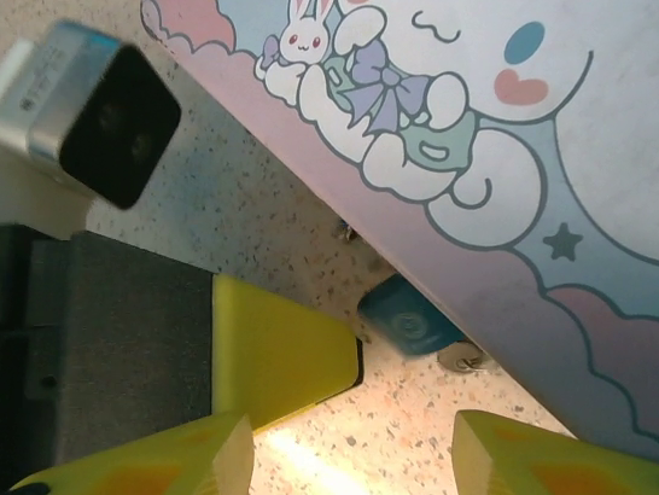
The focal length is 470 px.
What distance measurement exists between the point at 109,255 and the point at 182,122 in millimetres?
146

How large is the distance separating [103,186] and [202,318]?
0.073 m

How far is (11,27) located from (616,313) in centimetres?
40.1

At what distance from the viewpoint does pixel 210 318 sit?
9.9cm

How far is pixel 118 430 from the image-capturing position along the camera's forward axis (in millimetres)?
93

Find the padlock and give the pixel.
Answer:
(406, 320)

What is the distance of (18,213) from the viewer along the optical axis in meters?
0.134

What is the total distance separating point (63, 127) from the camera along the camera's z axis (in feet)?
0.418

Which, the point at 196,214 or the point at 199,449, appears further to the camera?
the point at 196,214

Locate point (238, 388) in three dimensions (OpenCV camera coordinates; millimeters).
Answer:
(-18, 28, 95)

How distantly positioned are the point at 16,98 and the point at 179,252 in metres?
0.102

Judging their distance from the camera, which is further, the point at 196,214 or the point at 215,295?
the point at 196,214

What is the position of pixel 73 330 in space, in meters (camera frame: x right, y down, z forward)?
(-0.053, 0.017, 0.099)

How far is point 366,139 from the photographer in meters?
0.094

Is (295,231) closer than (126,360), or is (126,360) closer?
(126,360)

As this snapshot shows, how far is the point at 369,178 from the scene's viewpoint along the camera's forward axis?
0.093 metres

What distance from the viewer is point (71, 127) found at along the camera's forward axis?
0.128 meters

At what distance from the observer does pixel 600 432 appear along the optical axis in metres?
0.069
